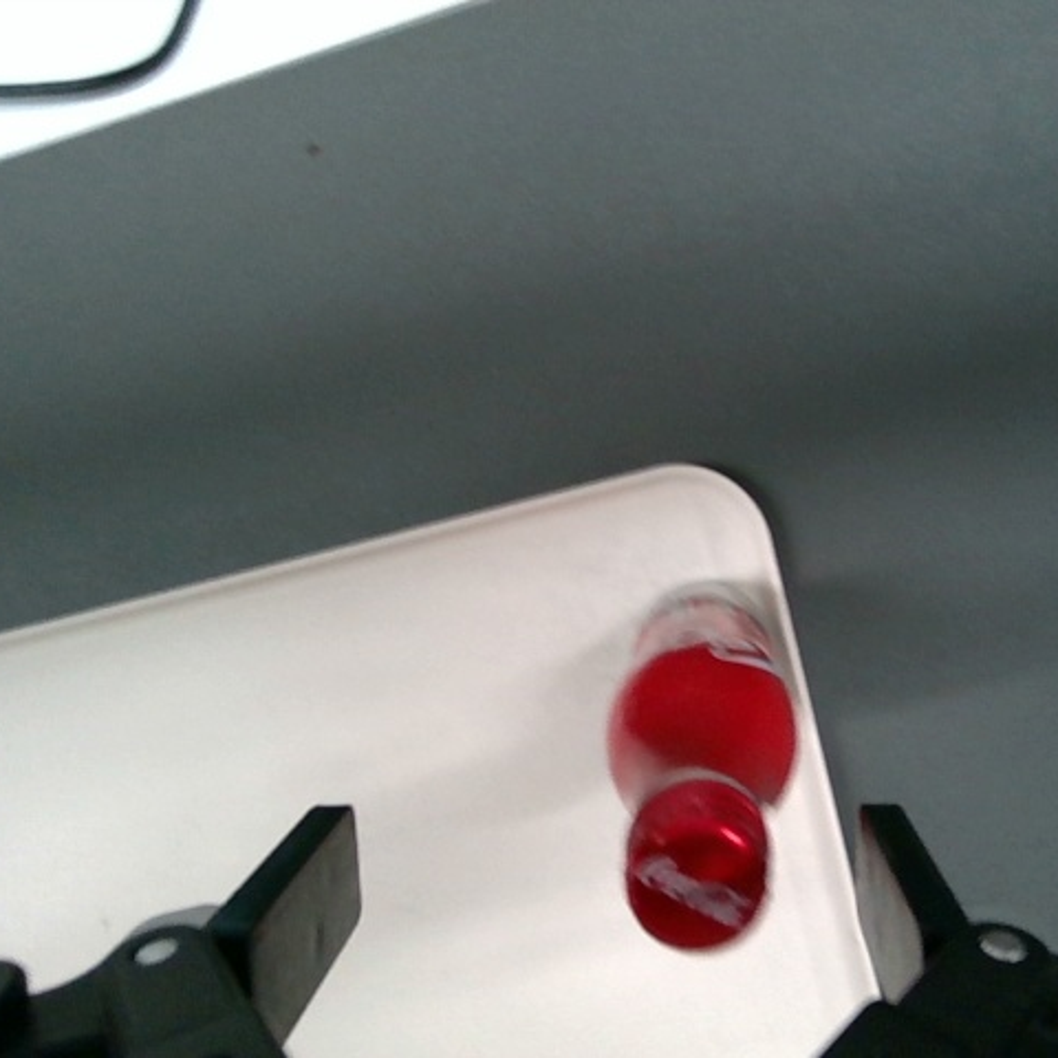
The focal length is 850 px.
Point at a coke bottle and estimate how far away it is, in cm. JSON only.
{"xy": [697, 785], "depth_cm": 16.7}
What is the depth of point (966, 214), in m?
0.313
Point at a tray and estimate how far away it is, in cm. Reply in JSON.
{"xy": [267, 728], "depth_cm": 33.7}
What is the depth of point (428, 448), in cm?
32.6
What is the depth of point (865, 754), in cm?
33.2
